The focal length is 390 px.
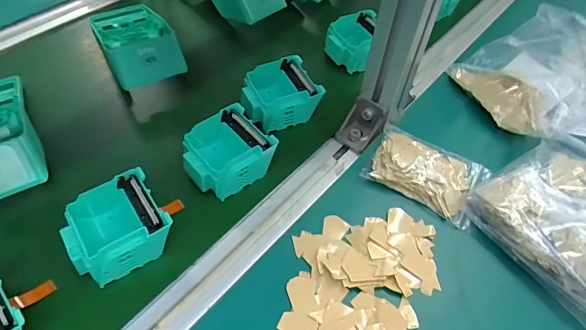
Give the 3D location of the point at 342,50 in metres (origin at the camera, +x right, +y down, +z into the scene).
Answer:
(0.062, -0.145, 0.497)

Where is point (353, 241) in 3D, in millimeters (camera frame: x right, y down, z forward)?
(55, 70, 359)

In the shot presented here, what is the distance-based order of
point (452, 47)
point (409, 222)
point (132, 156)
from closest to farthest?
point (409, 222)
point (132, 156)
point (452, 47)

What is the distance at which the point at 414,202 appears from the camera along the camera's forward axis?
38.8 centimetres

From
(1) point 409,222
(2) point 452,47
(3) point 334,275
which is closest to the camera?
(3) point 334,275

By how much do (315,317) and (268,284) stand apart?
4.8 cm

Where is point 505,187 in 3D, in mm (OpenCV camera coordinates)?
(205, 22, 380)

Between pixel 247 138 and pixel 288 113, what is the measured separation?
6.2 centimetres

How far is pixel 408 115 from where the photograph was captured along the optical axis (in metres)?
0.487

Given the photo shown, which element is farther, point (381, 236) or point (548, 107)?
point (548, 107)

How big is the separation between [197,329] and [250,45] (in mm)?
400

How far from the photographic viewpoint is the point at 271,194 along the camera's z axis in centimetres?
39.2

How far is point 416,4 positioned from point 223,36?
12.99 inches

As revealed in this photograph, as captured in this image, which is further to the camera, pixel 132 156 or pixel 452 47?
pixel 452 47

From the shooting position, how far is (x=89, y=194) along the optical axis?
0.340 m

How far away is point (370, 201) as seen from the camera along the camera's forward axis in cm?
38.5

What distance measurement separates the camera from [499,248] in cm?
35.9

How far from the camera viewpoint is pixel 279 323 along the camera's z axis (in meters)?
0.314

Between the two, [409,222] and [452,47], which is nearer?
[409,222]

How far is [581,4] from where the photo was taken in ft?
2.635

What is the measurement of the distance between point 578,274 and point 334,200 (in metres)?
0.211

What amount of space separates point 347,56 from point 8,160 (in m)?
0.379

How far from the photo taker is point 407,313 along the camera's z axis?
1.065ft
